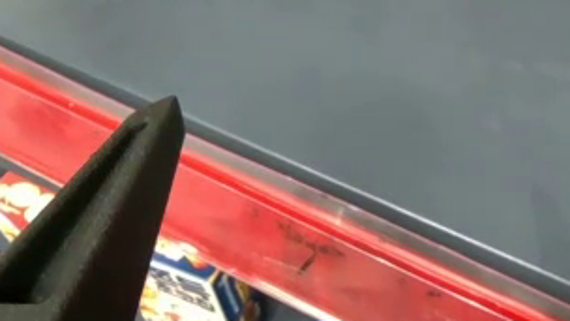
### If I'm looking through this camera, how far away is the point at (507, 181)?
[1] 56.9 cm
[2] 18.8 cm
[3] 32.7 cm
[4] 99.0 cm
2

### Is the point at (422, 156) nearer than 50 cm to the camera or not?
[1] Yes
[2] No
1

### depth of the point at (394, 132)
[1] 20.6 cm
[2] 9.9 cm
1

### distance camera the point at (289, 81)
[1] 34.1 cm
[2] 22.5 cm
2

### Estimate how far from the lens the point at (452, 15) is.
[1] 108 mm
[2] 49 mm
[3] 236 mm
3

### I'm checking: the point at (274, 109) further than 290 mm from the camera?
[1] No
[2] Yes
1

